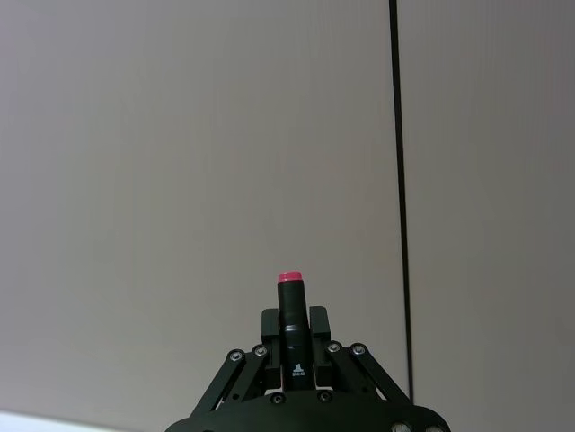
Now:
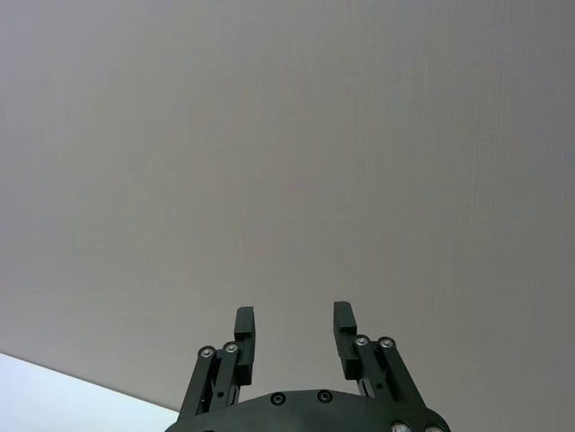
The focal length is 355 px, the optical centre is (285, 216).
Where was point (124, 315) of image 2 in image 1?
[55, 364]
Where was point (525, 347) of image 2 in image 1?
hidden
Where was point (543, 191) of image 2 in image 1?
[338, 264]
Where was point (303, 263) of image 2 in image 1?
[188, 317]
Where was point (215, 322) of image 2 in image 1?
[133, 364]
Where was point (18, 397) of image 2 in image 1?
out of view
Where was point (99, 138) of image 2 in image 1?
out of view
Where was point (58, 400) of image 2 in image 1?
out of view
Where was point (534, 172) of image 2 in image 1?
[330, 252]
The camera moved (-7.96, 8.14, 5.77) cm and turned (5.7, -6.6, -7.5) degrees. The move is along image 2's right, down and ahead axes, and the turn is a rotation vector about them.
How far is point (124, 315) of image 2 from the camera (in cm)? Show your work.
Same point in image 1: (55, 364)
Lens distortion: small
Corrected for the turn = (55, 364) rotated by (-5.7, 6.6, 7.5) degrees = (83, 367)
Shift in y = 367 - 315 = 52 px
Pixels from centre = 367 - 216 = 151 px
Depth = (focal length · move down - pixels from centre · move ahead) / shift = (355 · 8.14 - 151 · 5.77) / 52 = (2889.7 - 871.27) / 52 = 2018.43 / 52 = 38.8 cm
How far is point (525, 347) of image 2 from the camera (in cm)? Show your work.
Same point in image 1: hidden, so can't triangulate
Depth ≈ 21.8 cm
